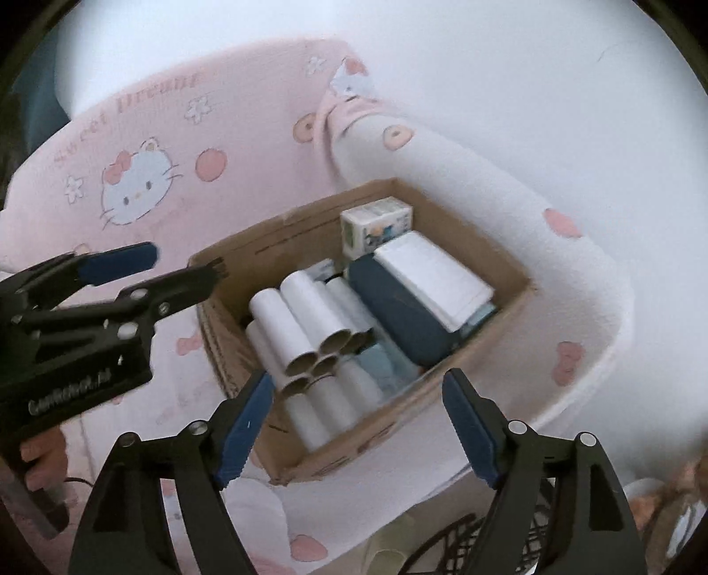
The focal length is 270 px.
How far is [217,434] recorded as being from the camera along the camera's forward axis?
68 mm

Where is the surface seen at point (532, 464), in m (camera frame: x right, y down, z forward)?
(0.051, 0.048, 0.054)

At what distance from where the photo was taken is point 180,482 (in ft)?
0.153

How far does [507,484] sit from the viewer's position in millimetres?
50

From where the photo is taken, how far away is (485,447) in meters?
0.067

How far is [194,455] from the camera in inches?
2.23

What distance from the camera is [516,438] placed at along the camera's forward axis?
0.065 metres

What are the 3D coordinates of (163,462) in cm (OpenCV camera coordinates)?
(-5.4, 4.7, 5.2)

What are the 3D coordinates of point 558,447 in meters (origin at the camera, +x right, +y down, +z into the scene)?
(0.065, 0.048, 0.058)

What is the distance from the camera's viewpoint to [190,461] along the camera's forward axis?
0.054 metres

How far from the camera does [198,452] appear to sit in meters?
0.058

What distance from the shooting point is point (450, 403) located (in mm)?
100
